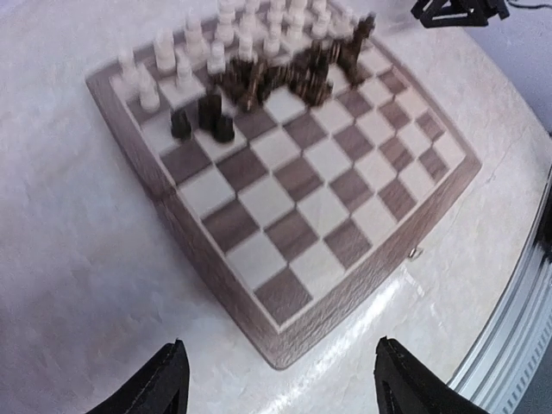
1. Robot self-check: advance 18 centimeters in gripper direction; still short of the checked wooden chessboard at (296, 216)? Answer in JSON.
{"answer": false}
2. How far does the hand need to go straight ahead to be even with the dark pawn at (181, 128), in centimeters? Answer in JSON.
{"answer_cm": 15.4}
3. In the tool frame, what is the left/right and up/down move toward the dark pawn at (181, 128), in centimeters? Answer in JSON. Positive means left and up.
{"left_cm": 7.1, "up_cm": 4.6}
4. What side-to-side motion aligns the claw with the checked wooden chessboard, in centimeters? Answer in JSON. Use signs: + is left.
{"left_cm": -1.3}
